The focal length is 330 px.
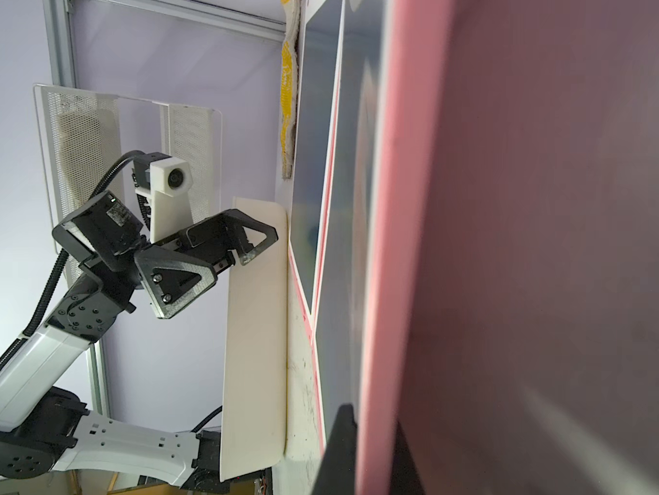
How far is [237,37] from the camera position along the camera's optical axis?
70.4cm

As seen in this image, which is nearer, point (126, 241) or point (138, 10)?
point (126, 241)

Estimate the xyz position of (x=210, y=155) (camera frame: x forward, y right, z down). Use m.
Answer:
(0.662, -0.228, -0.168)

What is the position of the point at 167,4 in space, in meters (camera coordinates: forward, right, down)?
(0.654, -0.308, -0.439)

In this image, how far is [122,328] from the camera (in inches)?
34.15

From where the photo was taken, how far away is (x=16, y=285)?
0.77 m

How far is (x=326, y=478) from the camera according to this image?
2.73 inches

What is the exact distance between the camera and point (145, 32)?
26.85 inches

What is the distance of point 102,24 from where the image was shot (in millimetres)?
669

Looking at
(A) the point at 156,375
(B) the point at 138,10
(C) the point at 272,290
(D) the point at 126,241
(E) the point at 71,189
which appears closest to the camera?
(D) the point at 126,241

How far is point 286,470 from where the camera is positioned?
0.45 meters

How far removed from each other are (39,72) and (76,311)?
500mm

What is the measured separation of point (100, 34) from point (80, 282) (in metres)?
0.51

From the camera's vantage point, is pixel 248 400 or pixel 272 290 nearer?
pixel 248 400

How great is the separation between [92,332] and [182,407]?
597mm

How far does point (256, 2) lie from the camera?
591mm

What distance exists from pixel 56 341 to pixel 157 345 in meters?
0.47

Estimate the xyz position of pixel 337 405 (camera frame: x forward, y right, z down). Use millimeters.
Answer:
(200, 6, 88)

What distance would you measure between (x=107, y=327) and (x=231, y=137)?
17.94 inches

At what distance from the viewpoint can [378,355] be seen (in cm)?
5.8

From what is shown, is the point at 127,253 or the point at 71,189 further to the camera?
the point at 71,189

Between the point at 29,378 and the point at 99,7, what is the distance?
0.62 meters

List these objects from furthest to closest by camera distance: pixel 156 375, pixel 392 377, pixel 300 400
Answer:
1. pixel 156 375
2. pixel 300 400
3. pixel 392 377
